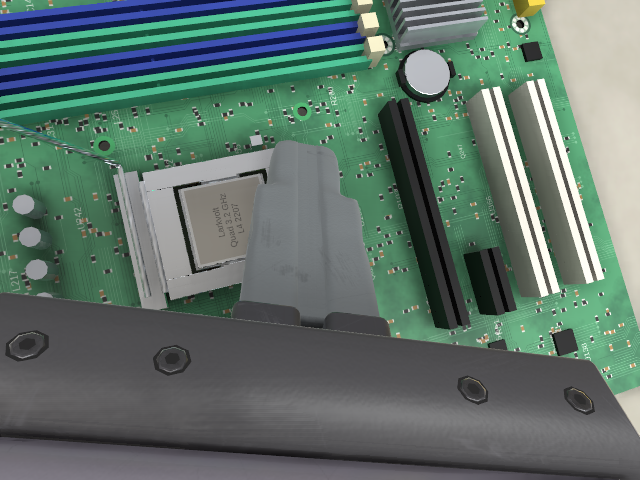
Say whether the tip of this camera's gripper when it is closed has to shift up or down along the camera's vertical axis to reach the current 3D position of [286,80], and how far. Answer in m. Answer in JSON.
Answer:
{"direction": "up", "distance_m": 0.043}

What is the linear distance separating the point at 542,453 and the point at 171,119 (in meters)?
0.157

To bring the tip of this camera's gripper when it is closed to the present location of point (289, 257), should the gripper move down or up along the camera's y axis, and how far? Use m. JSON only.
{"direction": "down", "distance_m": 0.024}

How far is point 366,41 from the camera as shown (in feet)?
0.576

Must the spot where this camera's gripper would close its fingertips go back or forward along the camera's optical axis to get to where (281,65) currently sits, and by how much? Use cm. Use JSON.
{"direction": "forward", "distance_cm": 2.3}

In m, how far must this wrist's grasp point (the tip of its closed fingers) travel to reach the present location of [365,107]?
0.053

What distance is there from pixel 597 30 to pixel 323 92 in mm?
141

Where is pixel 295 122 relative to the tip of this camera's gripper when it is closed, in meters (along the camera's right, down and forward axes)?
(-0.003, -0.026, 0.026)

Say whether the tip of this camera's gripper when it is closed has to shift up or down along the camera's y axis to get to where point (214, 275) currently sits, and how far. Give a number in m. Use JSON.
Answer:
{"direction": "down", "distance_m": 0.033}

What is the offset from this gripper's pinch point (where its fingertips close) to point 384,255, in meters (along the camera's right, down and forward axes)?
(0.033, 0.026, 0.026)

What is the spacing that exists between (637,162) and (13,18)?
26.3 centimetres

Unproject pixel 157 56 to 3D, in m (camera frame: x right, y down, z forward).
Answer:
(-0.060, -0.067, 0.165)

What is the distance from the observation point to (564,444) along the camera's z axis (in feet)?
0.205

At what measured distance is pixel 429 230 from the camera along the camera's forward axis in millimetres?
169

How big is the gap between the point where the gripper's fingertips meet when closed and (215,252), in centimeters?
3.9

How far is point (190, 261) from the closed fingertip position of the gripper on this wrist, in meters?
0.049

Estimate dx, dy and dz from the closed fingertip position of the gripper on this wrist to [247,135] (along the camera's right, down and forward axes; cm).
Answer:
(-2.1, -2.0, 2.2)

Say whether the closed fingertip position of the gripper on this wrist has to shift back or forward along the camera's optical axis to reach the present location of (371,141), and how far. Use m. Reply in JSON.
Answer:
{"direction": "forward", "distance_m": 0.031}

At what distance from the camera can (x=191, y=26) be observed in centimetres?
16.9

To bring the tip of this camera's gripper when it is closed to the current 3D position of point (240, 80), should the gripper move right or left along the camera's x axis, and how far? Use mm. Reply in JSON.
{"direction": "left", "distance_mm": 23}
